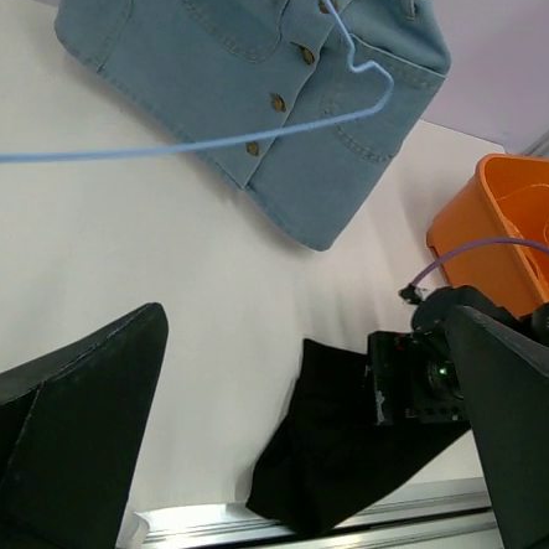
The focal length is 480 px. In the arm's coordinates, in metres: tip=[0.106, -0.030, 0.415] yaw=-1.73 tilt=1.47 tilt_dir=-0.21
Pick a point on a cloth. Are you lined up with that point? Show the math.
Cloth: pixel (330, 462)
Going straight down, the gripper lands at: (125, 493)
Error right in the picture ~ 0.205 m
Error up in the picture ~ 0.043 m
Picture right, in the arm's axes = (cos(yaw), sin(yaw)) = (cos(-1.73), sin(-1.73)) = (-0.159, -0.987)
Picture up, in the arm's axes = (-sin(yaw), cos(yaw)) = (0.987, -0.159)
Move = error right * picture right + error up * picture up = 0.205 * (-0.159, -0.987) + 0.043 * (0.987, -0.159) = (0.010, -0.209) m
Goal = tip + move = (0.106, -0.030) + (0.010, -0.209) = (0.116, -0.239) m
Distance to move = sqrt(0.010**2 + (-0.209)**2) = 0.209 m
Lined up (within 0.02 m)? 0.209 >= 0.02, so no
